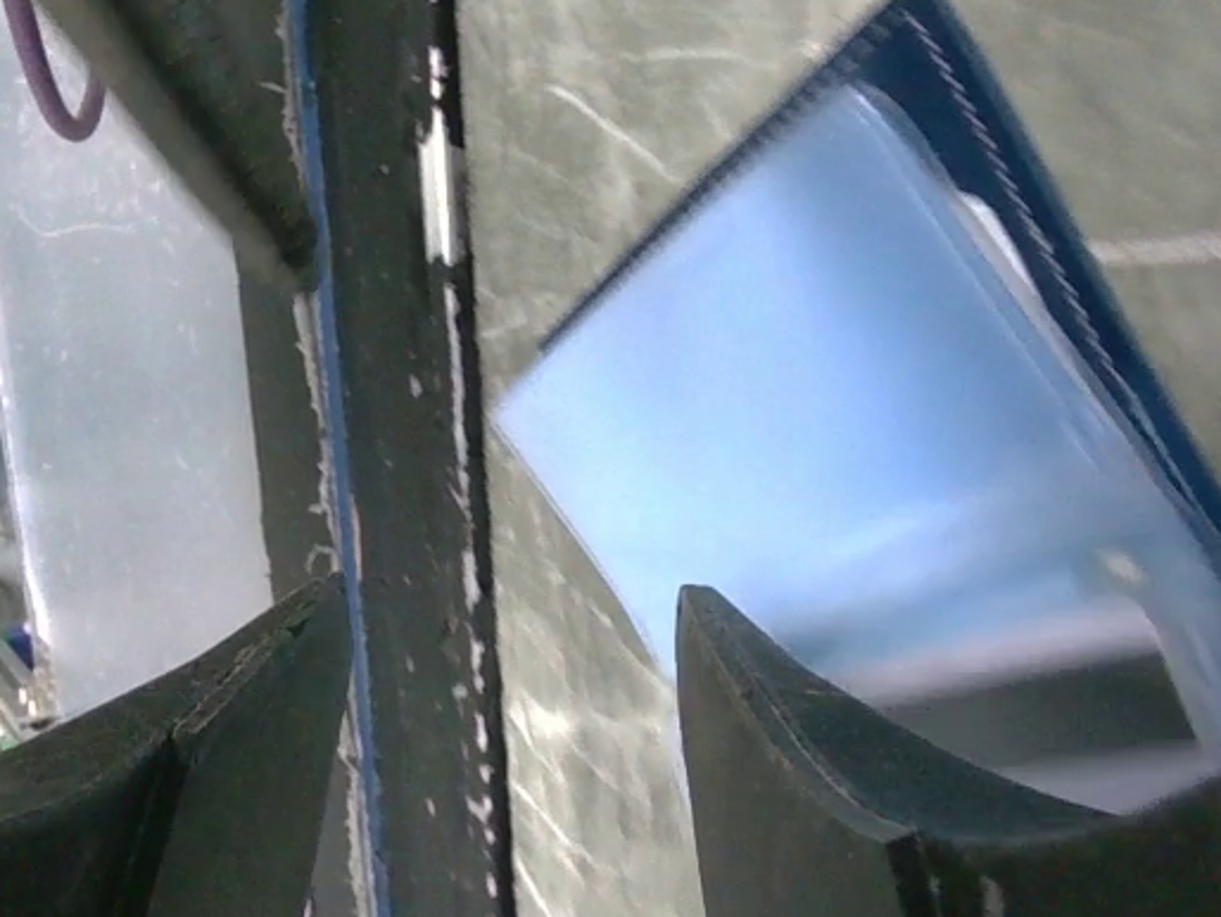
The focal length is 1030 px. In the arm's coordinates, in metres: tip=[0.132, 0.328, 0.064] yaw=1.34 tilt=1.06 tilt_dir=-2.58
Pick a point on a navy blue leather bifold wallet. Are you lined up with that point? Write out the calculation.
Navy blue leather bifold wallet: at (839, 421)
Where the gripper would land, going straight down: (701, 558)
Gap right in the picture ~ 0.027 m
Gap up in the picture ~ 0.027 m
Picture right, in the arm's axes = (cos(yaw), sin(yaw)) = (cos(1.34), sin(1.34)) = (0.229, 0.973)
Picture up, in the arm's axes = (-sin(yaw), cos(yaw)) = (-0.973, 0.229)
Move = gap right * picture right + gap up * picture up = 0.027 * (0.229, 0.973) + 0.027 * (-0.973, 0.229) = (-0.020, 0.032) m
New position = tip + move = (0.132, 0.328) + (-0.020, 0.032) = (0.112, 0.360) m
Distance to move = sqrt((-0.020)**2 + 0.032**2) = 0.038 m
Lined up (within 0.02 m)? 0.038 >= 0.02, so no
